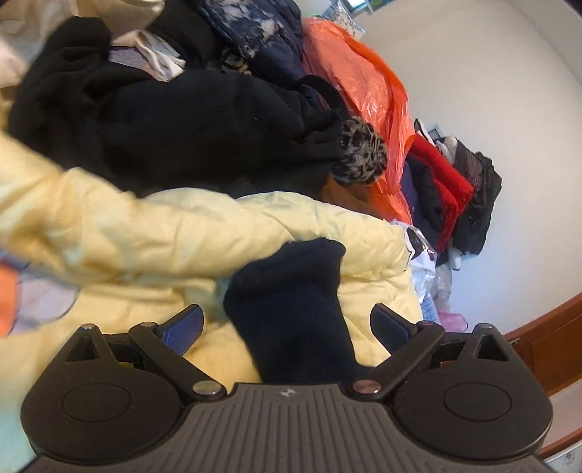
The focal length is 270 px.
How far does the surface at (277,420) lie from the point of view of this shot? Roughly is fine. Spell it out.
Five centimetres.
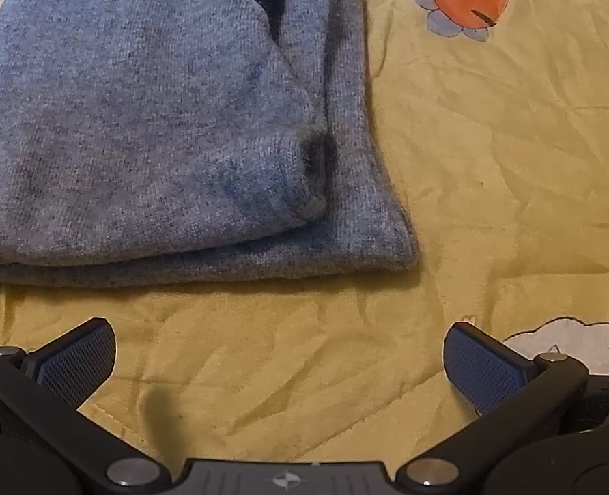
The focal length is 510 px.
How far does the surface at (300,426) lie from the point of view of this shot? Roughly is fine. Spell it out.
Sixteen centimetres.
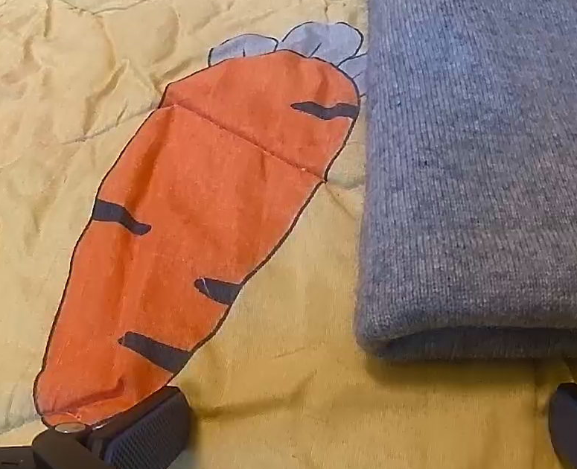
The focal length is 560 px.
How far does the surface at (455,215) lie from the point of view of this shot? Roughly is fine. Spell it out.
Fifteen centimetres.
